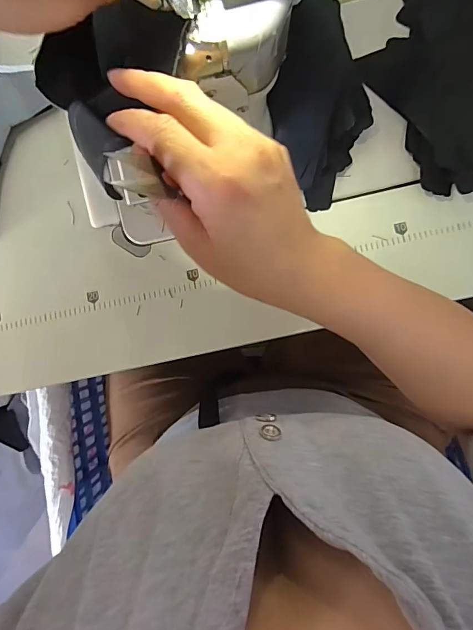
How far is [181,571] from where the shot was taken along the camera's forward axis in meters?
0.187

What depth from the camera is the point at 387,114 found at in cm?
35.7

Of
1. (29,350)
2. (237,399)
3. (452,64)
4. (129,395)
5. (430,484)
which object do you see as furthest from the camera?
(129,395)

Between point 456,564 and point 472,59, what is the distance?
0.369m

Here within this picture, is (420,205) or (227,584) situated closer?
(227,584)

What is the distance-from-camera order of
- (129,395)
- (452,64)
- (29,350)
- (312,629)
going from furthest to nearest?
(129,395), (29,350), (452,64), (312,629)

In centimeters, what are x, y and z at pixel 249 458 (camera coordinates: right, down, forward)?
(0.6, 7.2, 21.0)

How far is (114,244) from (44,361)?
13.1cm

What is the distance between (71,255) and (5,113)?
154mm

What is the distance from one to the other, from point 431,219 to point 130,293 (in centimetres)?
29.2

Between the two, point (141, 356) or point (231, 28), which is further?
point (141, 356)

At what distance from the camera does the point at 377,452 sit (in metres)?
0.226

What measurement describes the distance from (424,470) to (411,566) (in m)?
0.051

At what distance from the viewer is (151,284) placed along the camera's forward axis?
380 millimetres

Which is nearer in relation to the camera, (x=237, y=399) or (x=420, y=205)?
(x=420, y=205)

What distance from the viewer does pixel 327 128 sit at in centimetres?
33.0

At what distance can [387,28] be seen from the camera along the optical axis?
13.58 inches

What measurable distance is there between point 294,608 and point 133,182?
7.94 inches

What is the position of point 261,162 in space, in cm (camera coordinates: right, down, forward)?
(1.2, -7.5, 18.8)

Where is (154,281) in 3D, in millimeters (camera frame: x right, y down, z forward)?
(-80, -34, 380)

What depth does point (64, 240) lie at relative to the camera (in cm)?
38.4

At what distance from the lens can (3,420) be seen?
84.1 cm

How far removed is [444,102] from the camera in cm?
33.4
